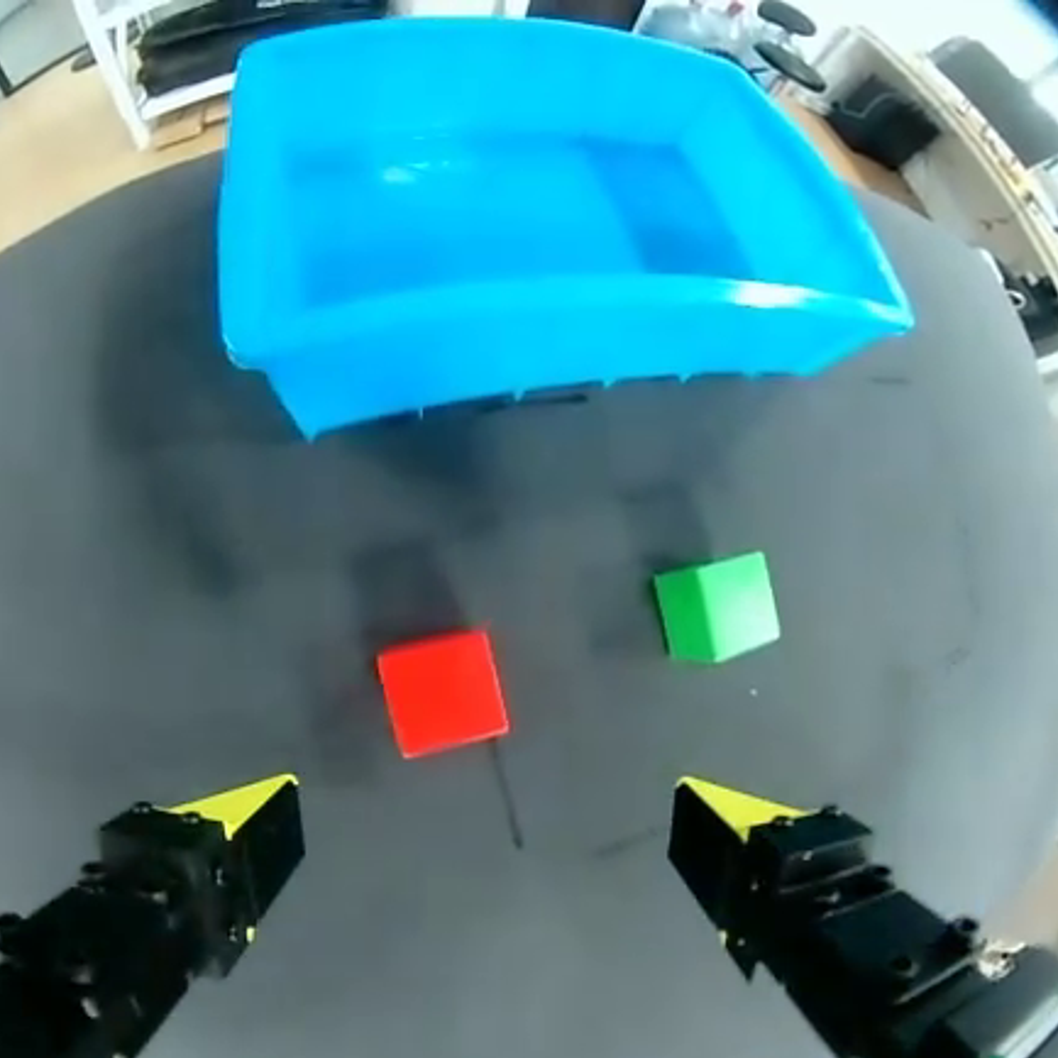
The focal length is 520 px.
| the empty box z-depth | 0.125 m |
| estimated width of the red cube @ column 441, row 692 | 0.030 m |
| dist the empty box @ column 416, row 367 to the green cube @ column 719, row 609 | 0.112 m |
